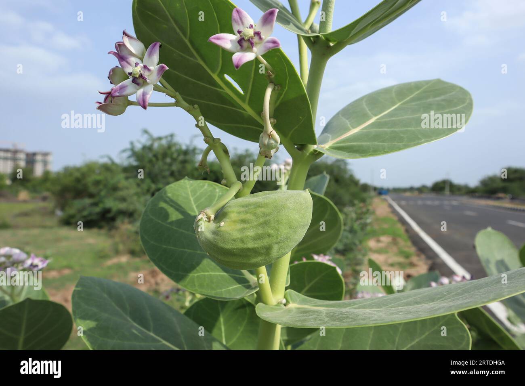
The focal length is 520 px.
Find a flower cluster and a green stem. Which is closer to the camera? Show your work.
Flower cluster: at (132, 75), depth ≈ 38.9 cm
Green stem: at (264, 326), depth ≈ 47.3 cm
Comparison: 38.9 < 47.3
Answer: flower cluster
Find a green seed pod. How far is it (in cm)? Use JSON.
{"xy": [255, 228], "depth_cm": 35.4}
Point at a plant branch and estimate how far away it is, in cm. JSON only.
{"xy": [204, 131], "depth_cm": 39.2}
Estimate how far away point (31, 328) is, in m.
0.576
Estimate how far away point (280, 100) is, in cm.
41.9
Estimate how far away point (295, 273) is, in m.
0.594
